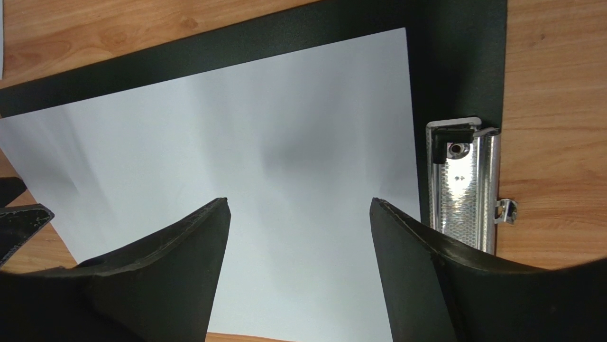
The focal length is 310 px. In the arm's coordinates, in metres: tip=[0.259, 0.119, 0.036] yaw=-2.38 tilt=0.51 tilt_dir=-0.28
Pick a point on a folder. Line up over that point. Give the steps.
Folder: at (456, 64)
Spot straight below the gripper: (311, 181)
Offset right in the picture ≈ 0.062 m
Offset up in the picture ≈ 0.064 m
Picture right, in the arm's axes = (cos(yaw), sin(yaw)) = (cos(-2.38), sin(-2.38)) = (-0.724, -0.690)
Picture up, in the arm's axes = (-sin(yaw), cos(yaw)) = (0.690, -0.724)
Move = offset right · picture right + offset up · picture up = 0.062 · (-0.724, -0.690) + 0.064 · (0.690, -0.724) = (-0.001, -0.089) m
Goal = tip + move = (0.259, 0.119) + (-0.001, -0.089) = (0.258, 0.030) m
Distance to move = √((-0.001)² + (-0.089)²) = 0.089 m
Lined up already (within 0.02 m)? 0.089 ≥ 0.02, so no
